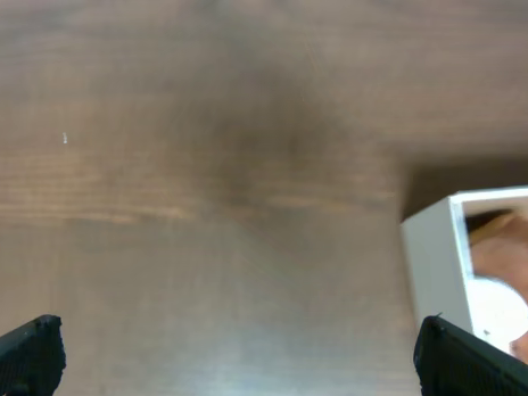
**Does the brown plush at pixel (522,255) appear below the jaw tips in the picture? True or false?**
False

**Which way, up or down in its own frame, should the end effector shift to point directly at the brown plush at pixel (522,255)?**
Down

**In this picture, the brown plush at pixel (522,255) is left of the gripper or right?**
Right

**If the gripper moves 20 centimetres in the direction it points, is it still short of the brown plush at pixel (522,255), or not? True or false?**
False

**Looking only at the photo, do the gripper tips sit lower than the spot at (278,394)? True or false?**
False

